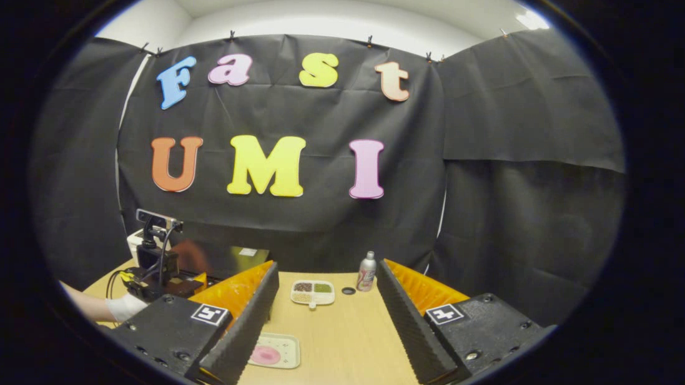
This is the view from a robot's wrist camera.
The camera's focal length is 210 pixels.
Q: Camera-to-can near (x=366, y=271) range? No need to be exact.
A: about 68 cm
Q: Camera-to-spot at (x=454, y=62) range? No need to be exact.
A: about 82 cm
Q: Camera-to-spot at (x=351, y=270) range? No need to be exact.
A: about 94 cm
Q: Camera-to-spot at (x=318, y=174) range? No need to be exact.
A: about 89 cm
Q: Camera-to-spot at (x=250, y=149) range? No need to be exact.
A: about 82 cm
